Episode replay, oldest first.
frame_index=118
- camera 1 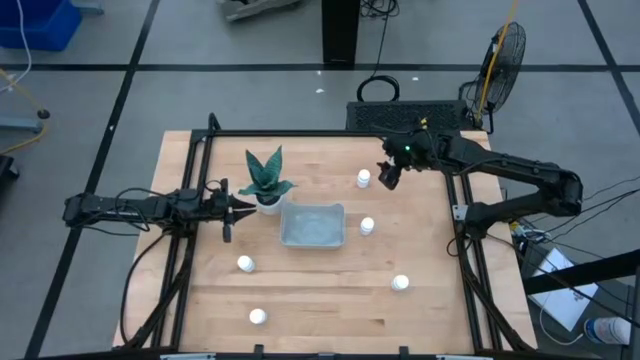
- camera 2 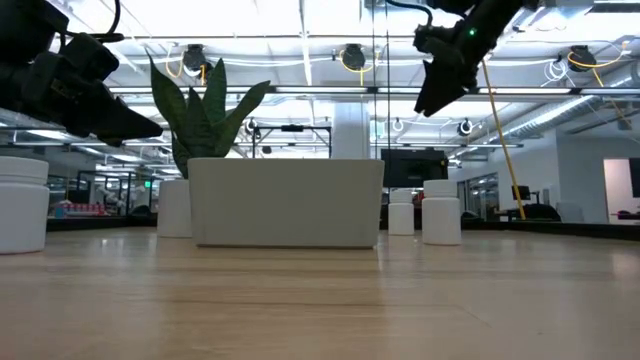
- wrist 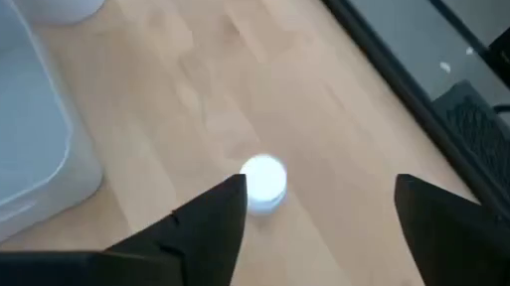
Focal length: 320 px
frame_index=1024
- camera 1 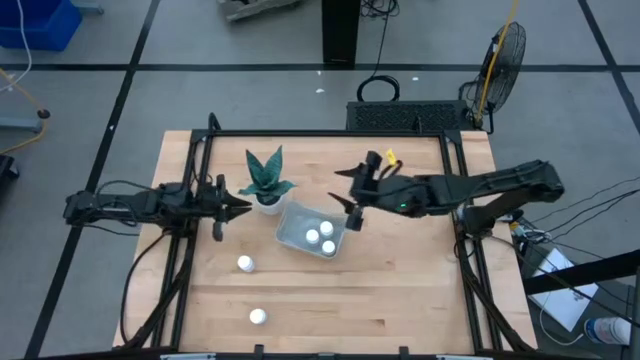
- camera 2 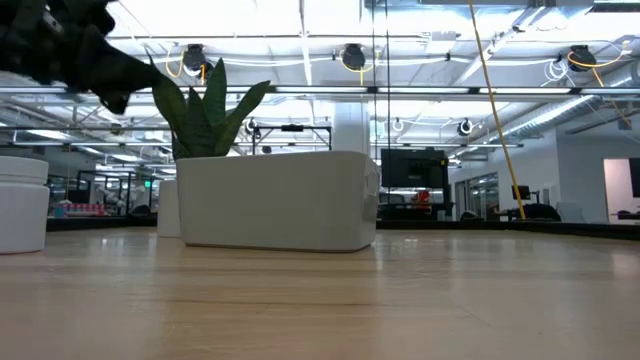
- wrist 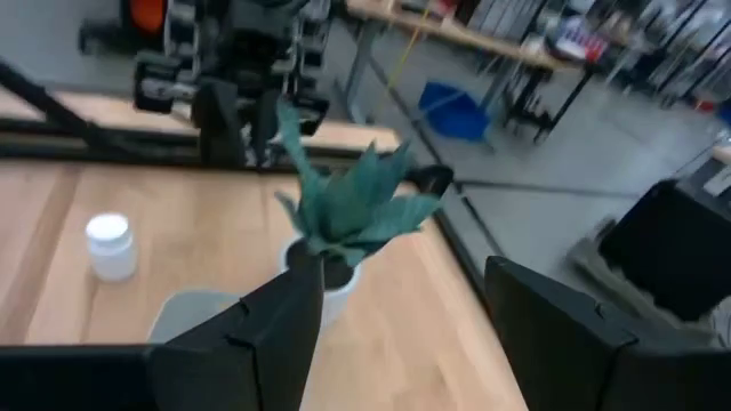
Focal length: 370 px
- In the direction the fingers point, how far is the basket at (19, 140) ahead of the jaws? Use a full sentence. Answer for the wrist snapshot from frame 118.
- In the gripper's forward direction, the gap from the tips to the basket at (19, 140) measures 17.2 cm.
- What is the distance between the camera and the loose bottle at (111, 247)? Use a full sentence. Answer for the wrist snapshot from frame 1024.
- Looking through the camera, the loose bottle at (111, 247) is about 36.8 cm away.
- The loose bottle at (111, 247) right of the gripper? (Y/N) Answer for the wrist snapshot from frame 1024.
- N
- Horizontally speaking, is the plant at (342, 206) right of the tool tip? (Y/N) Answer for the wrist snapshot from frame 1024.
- N
